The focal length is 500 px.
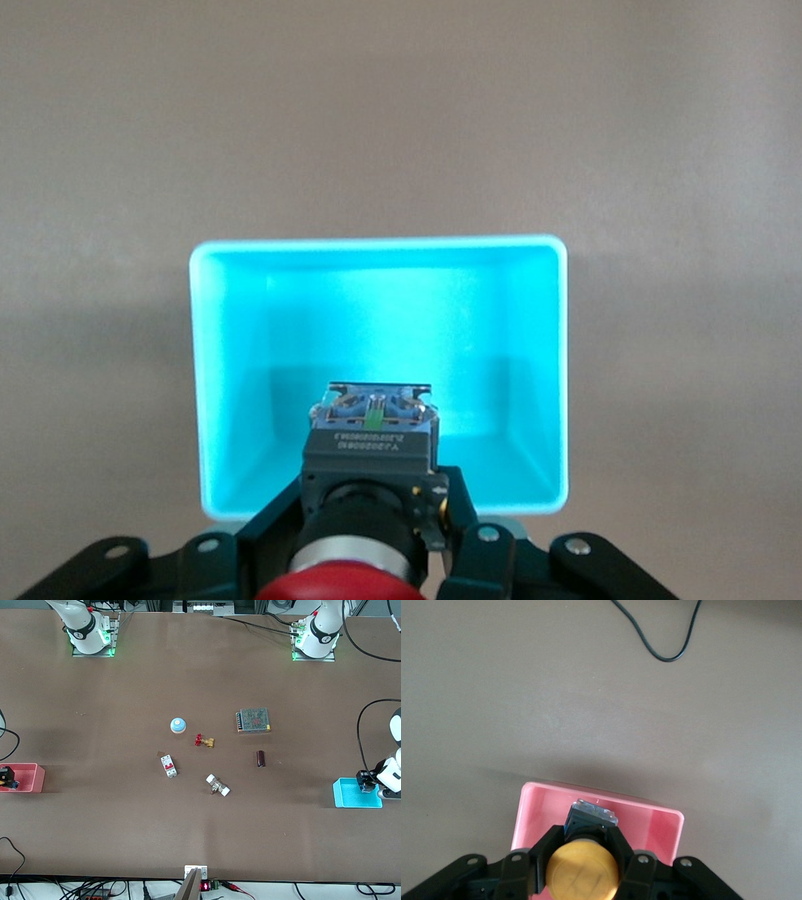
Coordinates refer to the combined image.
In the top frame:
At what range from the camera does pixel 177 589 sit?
94mm

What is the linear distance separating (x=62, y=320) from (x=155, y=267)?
0.06 m

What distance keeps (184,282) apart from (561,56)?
0.22 meters

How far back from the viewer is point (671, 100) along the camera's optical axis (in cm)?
25.3

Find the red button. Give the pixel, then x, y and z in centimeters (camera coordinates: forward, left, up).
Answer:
(345, 586), at (9.1, 1.0, -5.3)

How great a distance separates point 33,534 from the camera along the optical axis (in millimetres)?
267

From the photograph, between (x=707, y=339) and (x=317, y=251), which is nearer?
(x=317, y=251)

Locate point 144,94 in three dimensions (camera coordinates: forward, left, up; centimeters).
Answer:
(25.5, 13.0, 10.4)

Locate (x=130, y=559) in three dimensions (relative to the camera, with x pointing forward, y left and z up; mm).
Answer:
(105, 57, -55)

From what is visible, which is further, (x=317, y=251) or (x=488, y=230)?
(x=488, y=230)

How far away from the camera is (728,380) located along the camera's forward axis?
0.26 m

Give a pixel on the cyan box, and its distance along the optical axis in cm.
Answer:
[251, 377], 23.7 cm

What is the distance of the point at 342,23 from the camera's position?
25.2 cm

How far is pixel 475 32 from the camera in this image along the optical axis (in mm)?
252

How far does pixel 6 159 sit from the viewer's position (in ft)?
0.84

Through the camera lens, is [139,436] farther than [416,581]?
Yes

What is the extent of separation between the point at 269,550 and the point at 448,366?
159 mm

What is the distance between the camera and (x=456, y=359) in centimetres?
26.1

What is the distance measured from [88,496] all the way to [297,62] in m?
0.25
